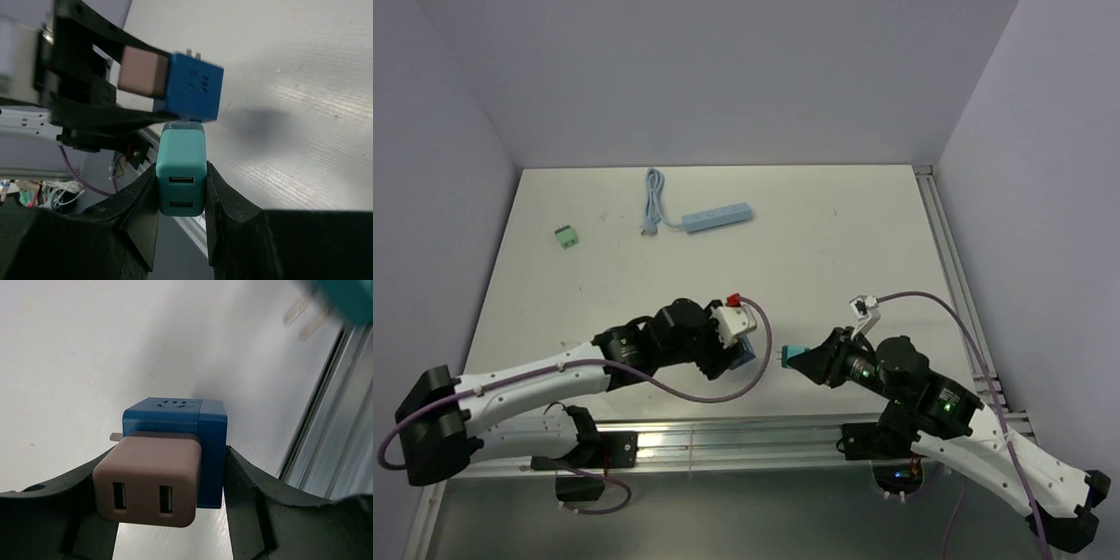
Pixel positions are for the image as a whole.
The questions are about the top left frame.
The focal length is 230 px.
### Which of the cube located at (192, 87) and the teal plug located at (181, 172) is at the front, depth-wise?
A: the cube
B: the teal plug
B

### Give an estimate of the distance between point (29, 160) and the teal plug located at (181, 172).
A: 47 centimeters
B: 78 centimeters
B

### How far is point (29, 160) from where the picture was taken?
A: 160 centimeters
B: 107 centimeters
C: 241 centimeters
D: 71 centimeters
D

